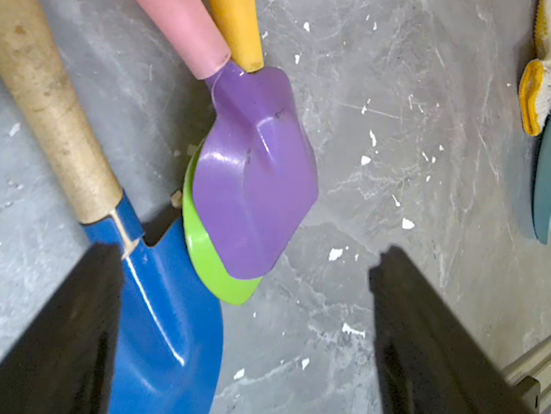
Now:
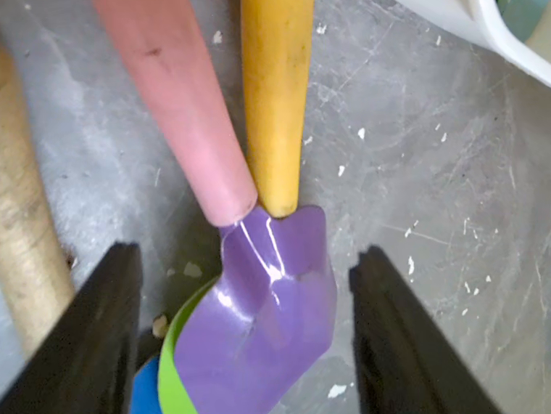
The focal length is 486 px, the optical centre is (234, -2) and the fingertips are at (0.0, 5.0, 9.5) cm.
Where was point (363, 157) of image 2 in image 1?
[312, 47]
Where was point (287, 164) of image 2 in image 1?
[249, 30]
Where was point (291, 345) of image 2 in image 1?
[282, 180]
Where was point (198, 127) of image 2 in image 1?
out of view
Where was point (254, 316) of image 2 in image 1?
[248, 155]
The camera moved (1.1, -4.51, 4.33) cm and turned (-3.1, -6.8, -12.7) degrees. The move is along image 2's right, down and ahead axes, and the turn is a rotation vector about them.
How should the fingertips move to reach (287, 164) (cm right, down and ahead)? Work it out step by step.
Same point in image 1: (249, 30)
Lens distortion: small
With the camera's turn undone = (249, 30) rotated by (3.1, 6.8, 12.7) degrees = (302, 13)
Parallax in y = 13 - 164 = -151 px
Pixels from centre = 13 - (-2) = 15 px
Depth = (focal length * move down - pixels from centre * move ahead) / parallax = (486 * (-4.51) - 15 * 4.33) / (-151) = (-2191.86 - 64.95) / (-151) = -2256.81 / (-151) = 14.9 cm
Right of the camera ~ 1.6 cm
Down from the camera ~ 4.8 cm
Offset = (right, down, depth) - fingertips = (1.6, 4.8, 14.9) - (0.0, 5.0, 9.5) = (1.6, -0.2, 5.4) cm
Between the fingers? no
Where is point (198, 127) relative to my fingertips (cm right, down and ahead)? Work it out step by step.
Same point in image 1: out of view, so can't triangulate
Depth ~ 13.3 cm
Right of the camera ~ -1.0 cm
Down from the camera ~ 3.3 cm
Offset = (right, down, depth) - fingertips = (-1.0, 3.3, 13.3) - (0.0, 5.0, 9.5) = (-1.0, -1.7, 3.8) cm
Between the fingers? no
